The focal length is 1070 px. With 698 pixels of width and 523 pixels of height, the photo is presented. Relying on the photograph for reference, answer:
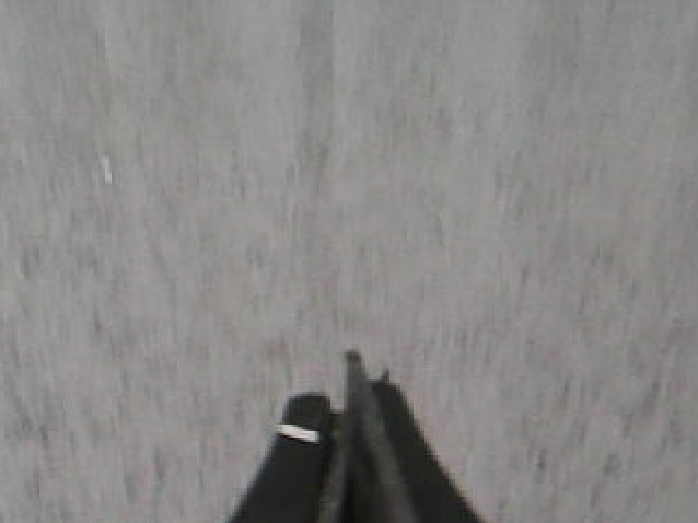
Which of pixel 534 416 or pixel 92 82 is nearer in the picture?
pixel 534 416

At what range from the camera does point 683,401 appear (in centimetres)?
26.8

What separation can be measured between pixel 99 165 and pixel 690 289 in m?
0.188

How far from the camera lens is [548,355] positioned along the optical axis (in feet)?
0.919

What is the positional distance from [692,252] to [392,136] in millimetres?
106

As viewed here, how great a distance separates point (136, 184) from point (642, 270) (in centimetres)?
15.7

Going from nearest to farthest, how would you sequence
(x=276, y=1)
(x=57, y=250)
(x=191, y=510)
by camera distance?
(x=191, y=510)
(x=57, y=250)
(x=276, y=1)

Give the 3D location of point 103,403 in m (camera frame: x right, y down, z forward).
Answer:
(-0.060, 0.035, 0.267)

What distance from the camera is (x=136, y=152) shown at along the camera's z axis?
0.358 metres

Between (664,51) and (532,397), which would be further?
(664,51)

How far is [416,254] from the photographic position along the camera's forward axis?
313 millimetres

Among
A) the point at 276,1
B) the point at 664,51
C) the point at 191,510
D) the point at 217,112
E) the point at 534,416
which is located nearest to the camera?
the point at 191,510

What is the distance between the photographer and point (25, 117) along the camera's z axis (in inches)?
14.91

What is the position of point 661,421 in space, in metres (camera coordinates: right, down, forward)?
(0.074, 0.038, 0.263)

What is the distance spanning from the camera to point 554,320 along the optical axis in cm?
29.1

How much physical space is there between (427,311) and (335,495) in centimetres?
20.3

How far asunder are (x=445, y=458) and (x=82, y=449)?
0.085 meters

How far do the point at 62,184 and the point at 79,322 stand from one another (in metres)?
0.069

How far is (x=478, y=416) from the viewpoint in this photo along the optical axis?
0.263 m

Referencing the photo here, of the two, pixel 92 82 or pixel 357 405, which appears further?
pixel 92 82

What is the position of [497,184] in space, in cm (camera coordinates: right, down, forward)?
(4.7, -2.4, 34.2)

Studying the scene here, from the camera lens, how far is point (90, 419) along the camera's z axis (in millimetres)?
263

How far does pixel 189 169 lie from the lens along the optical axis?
13.74 inches
